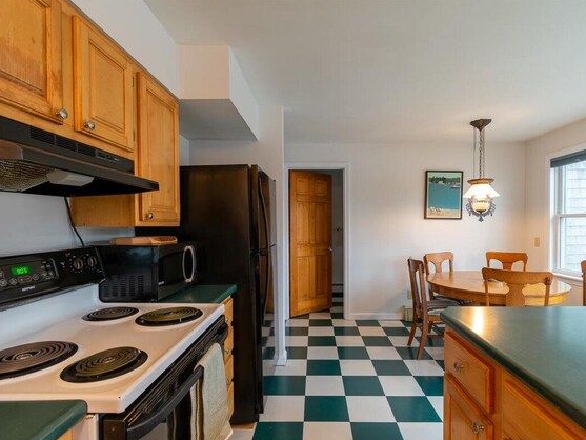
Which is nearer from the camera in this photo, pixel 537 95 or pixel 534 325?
pixel 534 325

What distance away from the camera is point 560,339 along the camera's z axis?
95 cm

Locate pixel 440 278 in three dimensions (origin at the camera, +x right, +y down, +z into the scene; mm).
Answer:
(1414, 559, 2843)

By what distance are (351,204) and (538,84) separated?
2.18m

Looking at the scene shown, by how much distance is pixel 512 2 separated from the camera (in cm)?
137

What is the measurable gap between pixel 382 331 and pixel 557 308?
2.37 metres

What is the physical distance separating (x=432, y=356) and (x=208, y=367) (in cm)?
241

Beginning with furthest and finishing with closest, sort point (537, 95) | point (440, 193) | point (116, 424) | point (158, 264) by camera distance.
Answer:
1. point (440, 193)
2. point (537, 95)
3. point (158, 264)
4. point (116, 424)

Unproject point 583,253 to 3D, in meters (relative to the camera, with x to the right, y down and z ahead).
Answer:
(3.01, 0.34, 2.99)

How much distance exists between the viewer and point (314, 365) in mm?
2690

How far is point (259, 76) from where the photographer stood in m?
2.19

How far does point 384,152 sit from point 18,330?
12.1 ft

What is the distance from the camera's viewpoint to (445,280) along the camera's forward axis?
274cm

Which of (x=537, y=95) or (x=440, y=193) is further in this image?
(x=440, y=193)

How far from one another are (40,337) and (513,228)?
461 centimetres

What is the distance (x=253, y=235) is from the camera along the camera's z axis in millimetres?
1956

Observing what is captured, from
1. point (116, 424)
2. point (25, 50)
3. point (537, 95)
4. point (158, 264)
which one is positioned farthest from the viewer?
point (537, 95)

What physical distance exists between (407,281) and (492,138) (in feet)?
6.76

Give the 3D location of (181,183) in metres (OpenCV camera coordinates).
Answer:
(-0.69, -0.23, 1.95)

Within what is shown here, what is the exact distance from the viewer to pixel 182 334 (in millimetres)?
1153

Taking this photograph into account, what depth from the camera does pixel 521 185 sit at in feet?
12.4

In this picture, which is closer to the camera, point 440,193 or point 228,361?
point 228,361

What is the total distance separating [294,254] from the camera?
158 inches
